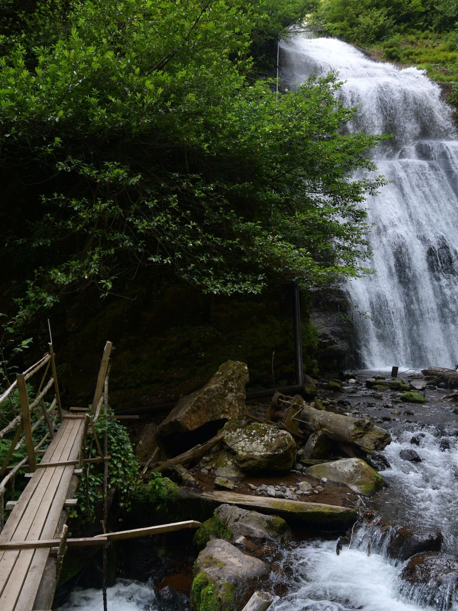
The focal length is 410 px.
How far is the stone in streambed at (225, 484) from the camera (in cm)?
558.2
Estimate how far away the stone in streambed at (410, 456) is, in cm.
669.5
